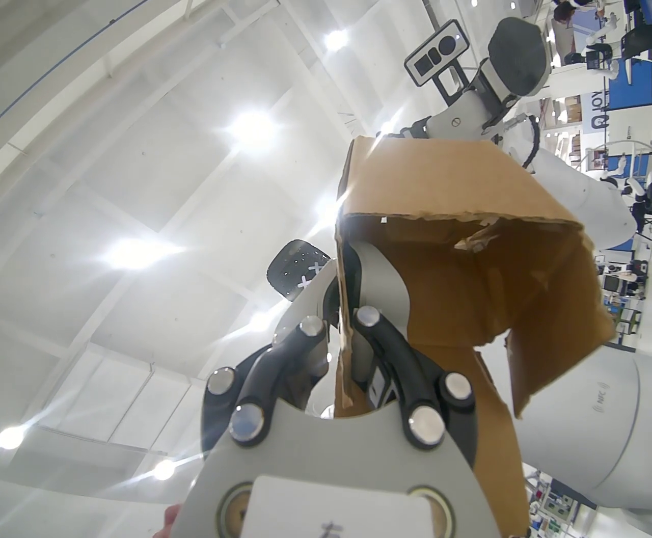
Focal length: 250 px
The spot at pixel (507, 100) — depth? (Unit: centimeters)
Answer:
20.1 centimeters
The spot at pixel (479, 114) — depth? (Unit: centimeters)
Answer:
22.8 centimeters
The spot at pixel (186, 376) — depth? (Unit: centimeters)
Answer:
398.0 centimeters
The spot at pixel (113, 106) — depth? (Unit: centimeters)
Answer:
282.2 centimeters
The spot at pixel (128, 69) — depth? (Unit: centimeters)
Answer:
274.2 centimeters
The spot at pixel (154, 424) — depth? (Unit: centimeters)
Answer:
386.5 centimeters
